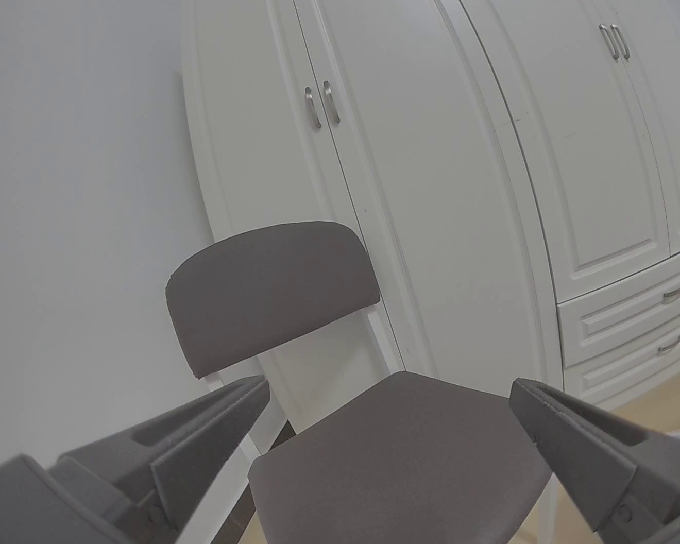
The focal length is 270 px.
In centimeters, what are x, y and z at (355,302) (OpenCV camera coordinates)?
(3.0, 6.0, 53.7)

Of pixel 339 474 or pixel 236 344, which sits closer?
pixel 339 474

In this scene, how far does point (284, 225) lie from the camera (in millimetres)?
505

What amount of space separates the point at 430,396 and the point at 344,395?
32.7 centimetres

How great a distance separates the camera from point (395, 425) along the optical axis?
0.391 m

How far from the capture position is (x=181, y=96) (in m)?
0.921

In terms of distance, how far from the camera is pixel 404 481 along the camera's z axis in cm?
27.9

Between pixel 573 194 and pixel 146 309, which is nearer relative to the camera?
pixel 573 194

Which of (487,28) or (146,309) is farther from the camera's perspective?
(146,309)

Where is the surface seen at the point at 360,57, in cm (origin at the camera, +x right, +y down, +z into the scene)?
(3.0, -49.5, 50.8)

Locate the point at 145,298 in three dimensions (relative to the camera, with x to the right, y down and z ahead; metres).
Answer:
(-0.549, 0.080, 0.680)

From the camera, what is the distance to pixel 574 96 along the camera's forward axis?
38.5cm

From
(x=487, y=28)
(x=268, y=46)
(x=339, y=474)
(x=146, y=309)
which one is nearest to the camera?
(x=339, y=474)

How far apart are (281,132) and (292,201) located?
17.4cm

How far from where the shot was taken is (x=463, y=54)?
44.2cm

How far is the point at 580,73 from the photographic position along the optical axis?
363mm

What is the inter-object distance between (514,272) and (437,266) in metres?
0.182

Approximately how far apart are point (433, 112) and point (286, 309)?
50.5 cm

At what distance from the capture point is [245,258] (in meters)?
0.460

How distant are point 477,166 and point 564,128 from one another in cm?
24.0

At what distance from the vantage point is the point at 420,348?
2.025ft

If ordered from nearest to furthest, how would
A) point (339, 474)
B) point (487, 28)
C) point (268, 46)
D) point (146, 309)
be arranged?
point (339, 474), point (487, 28), point (268, 46), point (146, 309)

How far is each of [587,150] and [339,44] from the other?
0.646 m
